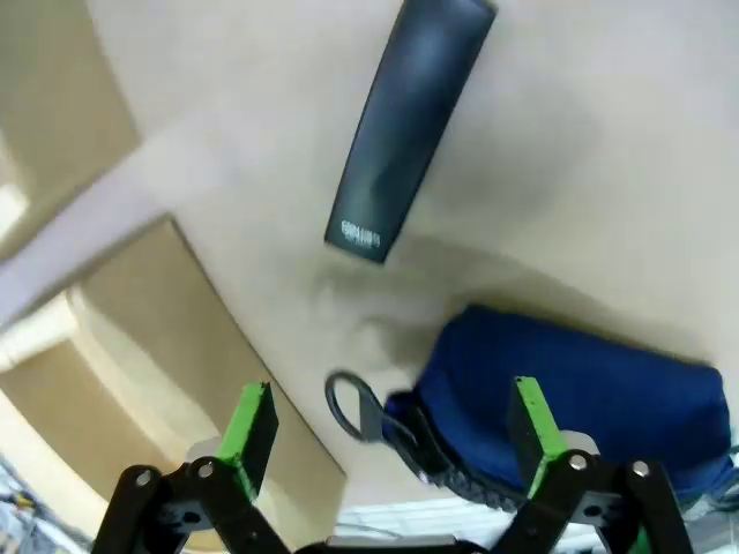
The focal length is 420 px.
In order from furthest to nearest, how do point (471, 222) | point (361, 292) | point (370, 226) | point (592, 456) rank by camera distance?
1. point (361, 292)
2. point (471, 222)
3. point (370, 226)
4. point (592, 456)

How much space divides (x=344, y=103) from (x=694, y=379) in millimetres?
241

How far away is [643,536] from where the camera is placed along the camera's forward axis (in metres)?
0.069

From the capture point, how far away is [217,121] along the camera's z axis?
187mm

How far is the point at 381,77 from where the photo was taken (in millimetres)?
125

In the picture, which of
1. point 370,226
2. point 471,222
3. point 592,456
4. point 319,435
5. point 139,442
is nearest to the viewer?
point 592,456

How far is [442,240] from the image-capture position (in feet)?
0.655

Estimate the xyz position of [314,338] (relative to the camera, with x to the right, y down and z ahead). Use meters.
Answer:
(-0.032, 0.032, 0.244)

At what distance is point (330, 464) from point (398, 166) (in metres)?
0.233

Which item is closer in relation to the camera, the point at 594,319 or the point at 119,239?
the point at 594,319

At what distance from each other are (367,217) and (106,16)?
18.5 cm

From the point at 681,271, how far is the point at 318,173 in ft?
0.647

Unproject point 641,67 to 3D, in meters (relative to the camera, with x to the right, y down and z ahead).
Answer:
(0.119, -0.096, 0.140)

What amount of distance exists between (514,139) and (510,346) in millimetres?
91

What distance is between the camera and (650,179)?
164 millimetres

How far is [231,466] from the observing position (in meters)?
0.102

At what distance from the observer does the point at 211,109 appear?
0.184m

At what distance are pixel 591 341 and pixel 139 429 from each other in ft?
1.231

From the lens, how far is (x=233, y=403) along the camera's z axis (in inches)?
8.60

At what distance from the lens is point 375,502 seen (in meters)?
0.331

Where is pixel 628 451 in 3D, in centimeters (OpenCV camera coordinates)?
(12.5, 8.1, 16.5)

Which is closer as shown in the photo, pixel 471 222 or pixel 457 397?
pixel 457 397

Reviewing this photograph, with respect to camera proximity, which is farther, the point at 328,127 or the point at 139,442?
the point at 139,442
